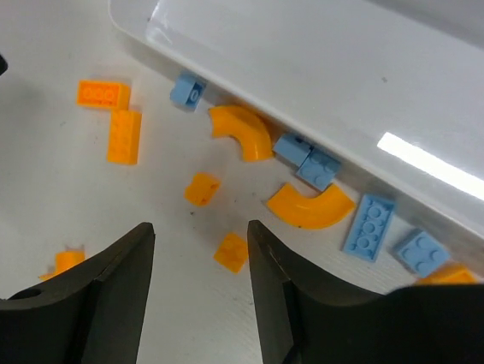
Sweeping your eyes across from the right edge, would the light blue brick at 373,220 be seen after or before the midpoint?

before

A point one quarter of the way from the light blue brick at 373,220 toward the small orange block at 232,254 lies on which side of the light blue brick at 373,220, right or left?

left

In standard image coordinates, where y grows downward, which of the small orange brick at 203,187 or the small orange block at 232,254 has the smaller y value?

the small orange brick

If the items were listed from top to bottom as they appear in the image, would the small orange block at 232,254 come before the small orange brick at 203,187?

no

